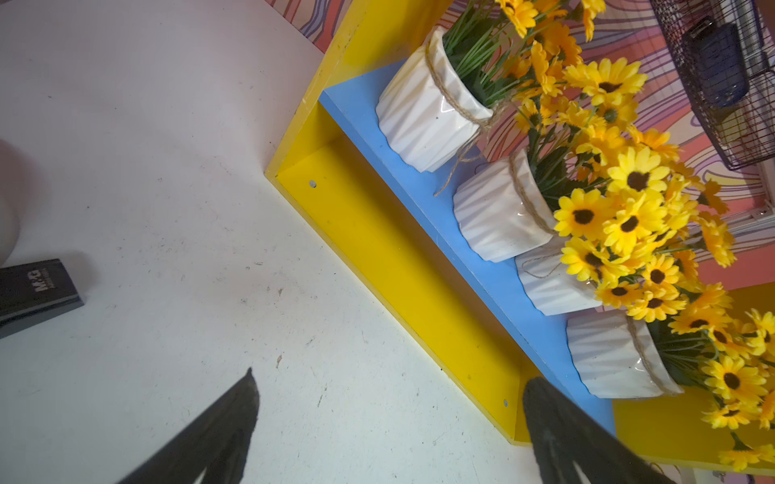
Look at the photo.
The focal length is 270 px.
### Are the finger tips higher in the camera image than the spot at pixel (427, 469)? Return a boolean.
True

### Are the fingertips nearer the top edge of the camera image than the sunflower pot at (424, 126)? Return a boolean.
False

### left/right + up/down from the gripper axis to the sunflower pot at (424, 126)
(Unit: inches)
Right 1.1 inches / up 2.5 inches

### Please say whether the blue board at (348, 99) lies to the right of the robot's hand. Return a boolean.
False

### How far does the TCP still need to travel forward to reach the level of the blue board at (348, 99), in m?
0.205 meters

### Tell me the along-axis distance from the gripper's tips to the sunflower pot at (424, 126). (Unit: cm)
17.2 centimeters

